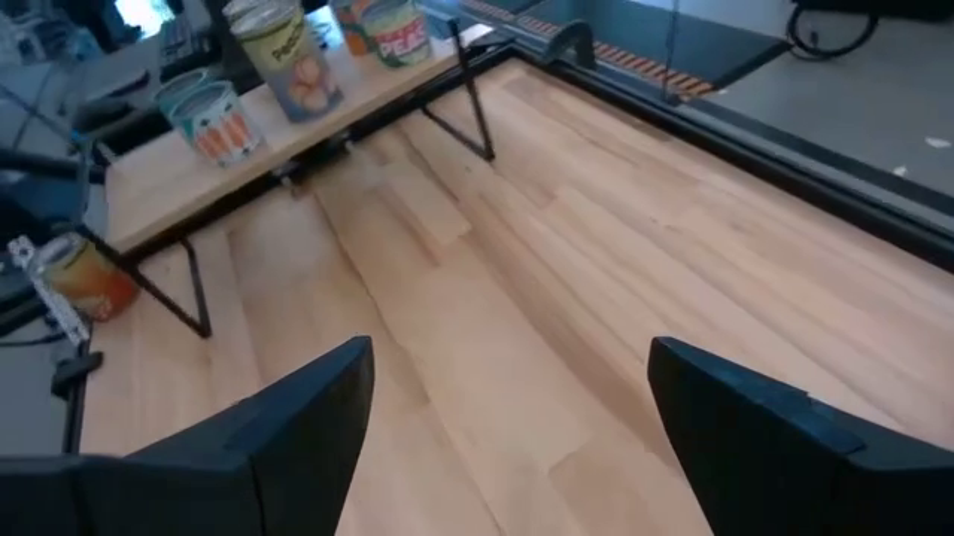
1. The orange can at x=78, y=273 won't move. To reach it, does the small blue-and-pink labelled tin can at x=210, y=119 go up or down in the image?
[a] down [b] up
a
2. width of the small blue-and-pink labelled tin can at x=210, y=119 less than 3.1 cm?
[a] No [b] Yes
a
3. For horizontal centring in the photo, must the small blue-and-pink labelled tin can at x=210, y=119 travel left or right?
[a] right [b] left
a
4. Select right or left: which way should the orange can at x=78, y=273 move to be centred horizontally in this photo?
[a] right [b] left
a
